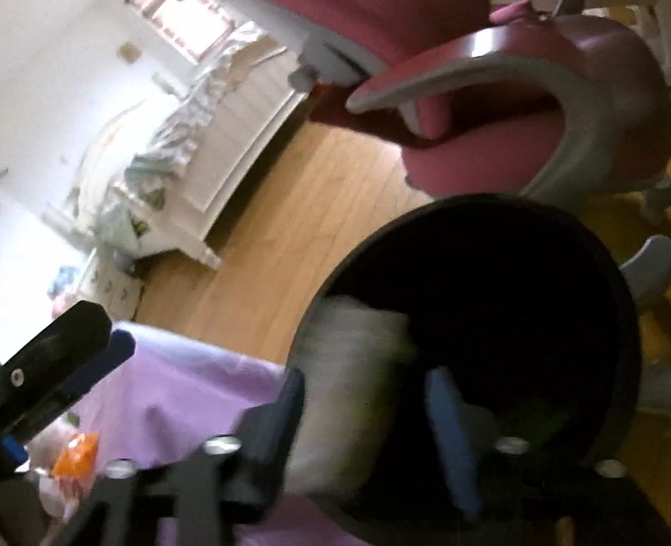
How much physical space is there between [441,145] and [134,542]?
0.465 meters

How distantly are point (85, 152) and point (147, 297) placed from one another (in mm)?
1831

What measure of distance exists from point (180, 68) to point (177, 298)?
3007 millimetres

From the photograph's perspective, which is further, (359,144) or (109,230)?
(109,230)

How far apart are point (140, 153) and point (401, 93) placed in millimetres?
1701

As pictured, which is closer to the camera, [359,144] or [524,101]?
[524,101]

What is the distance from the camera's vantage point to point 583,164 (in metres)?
0.216

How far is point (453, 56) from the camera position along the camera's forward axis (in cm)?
21.4

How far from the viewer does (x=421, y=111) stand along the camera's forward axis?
360 mm

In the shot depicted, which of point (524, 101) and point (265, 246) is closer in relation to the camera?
point (524, 101)

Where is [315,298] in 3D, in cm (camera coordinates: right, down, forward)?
(-1.9, 2.4, 33.3)

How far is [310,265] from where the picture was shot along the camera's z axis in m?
1.240

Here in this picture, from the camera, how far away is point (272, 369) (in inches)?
19.58

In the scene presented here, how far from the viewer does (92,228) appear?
283.0cm

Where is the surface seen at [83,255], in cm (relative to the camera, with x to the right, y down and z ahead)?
(-249.5, -21.2, 277.8)

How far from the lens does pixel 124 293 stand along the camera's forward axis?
2568 millimetres

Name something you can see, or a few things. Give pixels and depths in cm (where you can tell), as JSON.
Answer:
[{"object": "blurred white package", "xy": [354, 365]}, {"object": "orange packet", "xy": [78, 456]}, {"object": "bin", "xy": [484, 205], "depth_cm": 27.3}]

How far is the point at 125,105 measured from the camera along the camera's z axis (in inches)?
118.60
